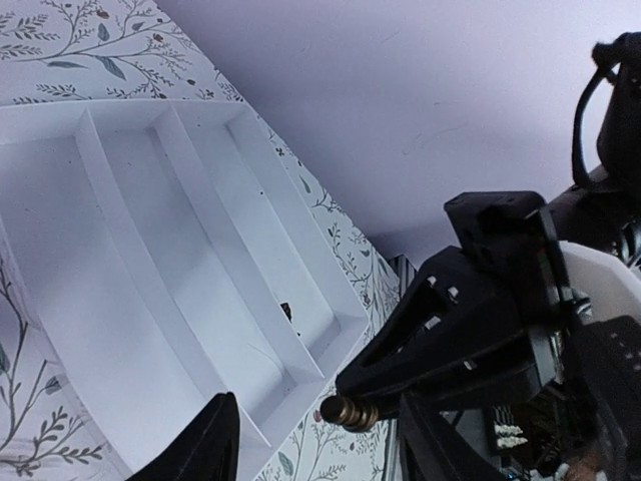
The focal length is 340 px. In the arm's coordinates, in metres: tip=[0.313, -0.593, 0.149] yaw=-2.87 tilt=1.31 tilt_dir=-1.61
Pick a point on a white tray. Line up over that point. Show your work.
White tray: at (161, 232)
Spot straight below the gripper: (144, 426)
Gap right in the picture ≈ -0.025 m (measured in the arm's xy plane; from this camera angle, the point appears right of the landing spot)
Gap up in the picture ≈ 0.133 m
Picture right, in the arm's axes = (cos(yaw), sin(yaw)) = (cos(-2.87), sin(-2.87)) = (-0.963, -0.268)
Picture up, in the arm's axes = (-sin(yaw), cos(yaw)) = (0.268, -0.963)
Move = gap right × picture right + gap up × picture up = -0.025 × (-0.963, -0.268) + 0.133 × (0.268, -0.963) = (0.060, -0.121) m
Target = tip + move = (0.313, -0.593) + (0.060, -0.121) = (0.373, -0.714) m
Distance to move = √(0.060² + (-0.121)²) = 0.135 m
Lined up before the move (within 0.02 m)? 0.135 ≥ 0.02, so no
